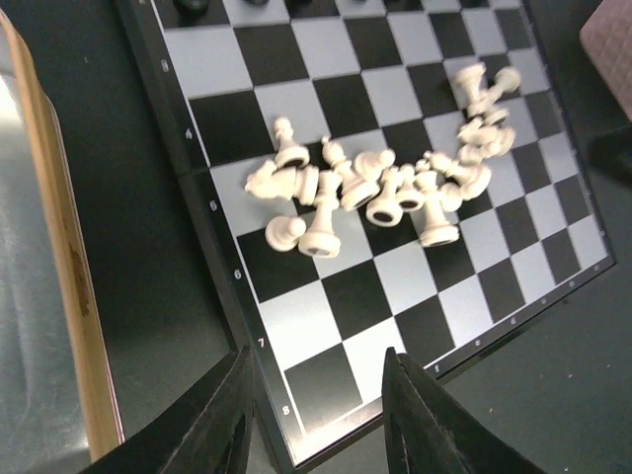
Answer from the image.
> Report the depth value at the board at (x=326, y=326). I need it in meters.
0.182
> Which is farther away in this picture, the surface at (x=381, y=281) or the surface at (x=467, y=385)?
surface at (x=467, y=385)
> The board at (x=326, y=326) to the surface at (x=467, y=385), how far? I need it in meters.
0.110
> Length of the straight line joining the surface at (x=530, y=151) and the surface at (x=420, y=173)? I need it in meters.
0.106
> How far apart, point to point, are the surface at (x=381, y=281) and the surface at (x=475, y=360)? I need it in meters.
0.076
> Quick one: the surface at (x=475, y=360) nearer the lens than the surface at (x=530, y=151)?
Yes
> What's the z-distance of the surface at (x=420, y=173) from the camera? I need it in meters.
0.208
